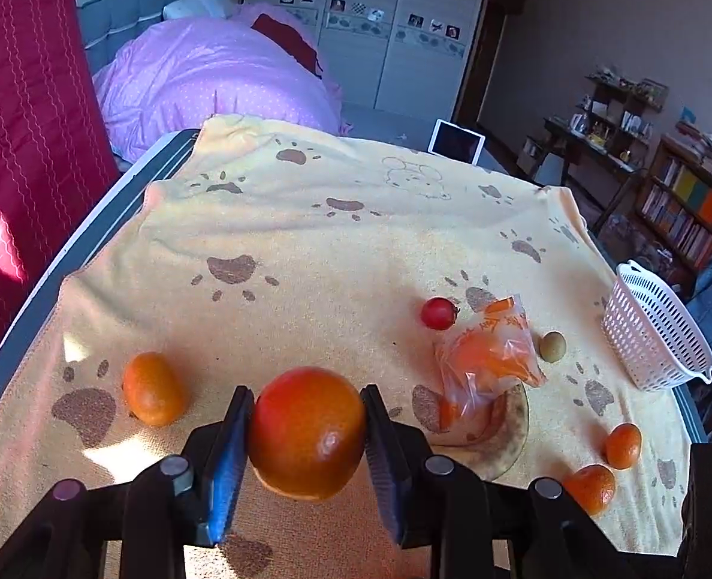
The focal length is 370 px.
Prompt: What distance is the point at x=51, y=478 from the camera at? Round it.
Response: 13 cm.

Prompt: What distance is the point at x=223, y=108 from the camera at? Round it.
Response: 92 cm.

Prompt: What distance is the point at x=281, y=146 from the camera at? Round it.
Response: 50 cm.

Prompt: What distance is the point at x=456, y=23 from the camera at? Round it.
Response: 296 cm.

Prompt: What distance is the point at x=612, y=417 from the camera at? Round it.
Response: 28 cm.

